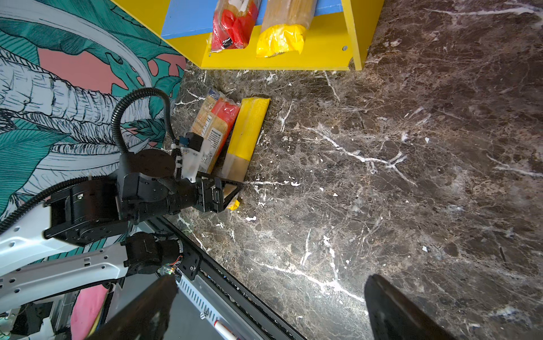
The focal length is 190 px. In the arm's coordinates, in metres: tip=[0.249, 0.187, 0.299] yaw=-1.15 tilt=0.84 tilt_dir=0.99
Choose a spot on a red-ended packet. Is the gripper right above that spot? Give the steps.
Red-ended packet: at (236, 13)
Going straight down, the gripper lands at: (353, 238)
Gap right in the picture ≈ -0.123 m
Gap up in the picture ≈ 0.331 m
Picture right, in the arm's axes = (cos(yaw), sin(yaw)) = (cos(-1.15), sin(-1.15)) = (0.408, -0.913)
Picture up, in the arm's axes = (-sin(yaw), cos(yaw)) = (0.913, 0.408)
Move = gap right × picture right + gap up × picture up = -0.123 × (0.408, -0.913) + 0.331 × (0.913, 0.408) = (0.252, 0.247) m
New position = tip + move = (0.249, 0.187) + (0.252, 0.247) = (0.501, 0.434) m
Length of the move = √(0.252² + 0.247²) = 0.353 m
Lined up (within 0.02 m)? 0.353 ≥ 0.02, so no
